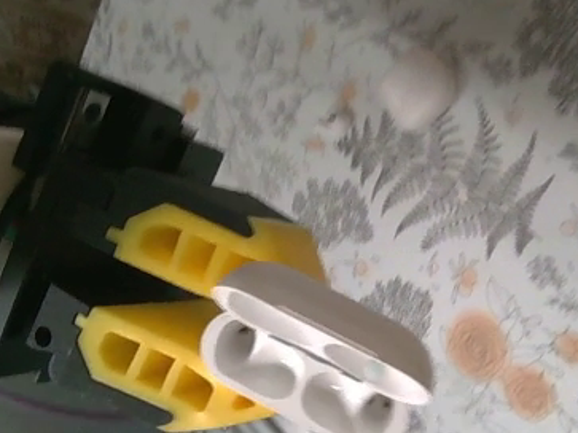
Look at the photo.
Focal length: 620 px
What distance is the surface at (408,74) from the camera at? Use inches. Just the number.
15.1
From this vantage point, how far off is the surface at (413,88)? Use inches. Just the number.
14.8
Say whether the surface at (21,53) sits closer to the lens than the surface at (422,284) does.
nope
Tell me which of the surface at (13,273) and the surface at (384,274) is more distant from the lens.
surface at (384,274)
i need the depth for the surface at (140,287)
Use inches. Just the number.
8.0
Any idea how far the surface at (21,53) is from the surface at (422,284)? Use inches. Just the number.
21.2
